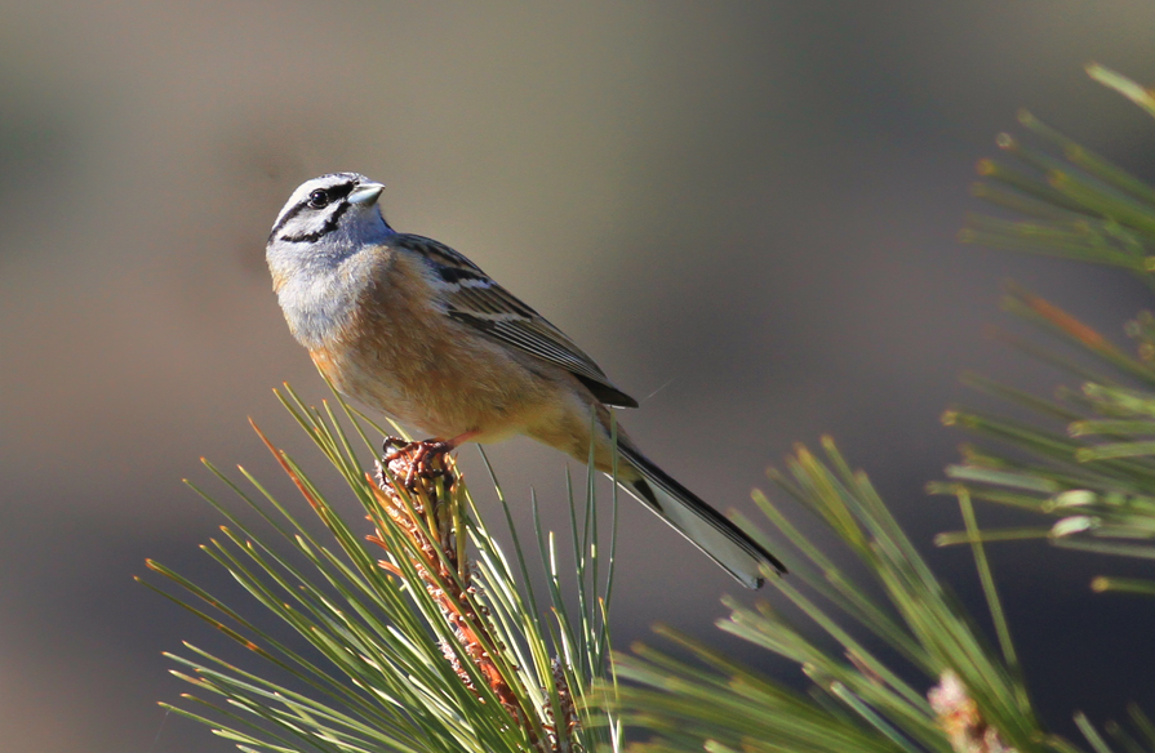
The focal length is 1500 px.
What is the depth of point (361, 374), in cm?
35.1
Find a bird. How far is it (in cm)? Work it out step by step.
Position in the image: (460, 351)
Edges: (274, 223), (785, 571)
Span in the image = √((785 - 274)² + (571 - 223)²) = 618 px
Actual span ≈ 15.3 cm
Depth = focal length · actual span / span in the image = 1500 · 15.3 / 618 = 37.1 cm
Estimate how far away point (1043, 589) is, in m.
0.51
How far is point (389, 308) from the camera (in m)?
0.36
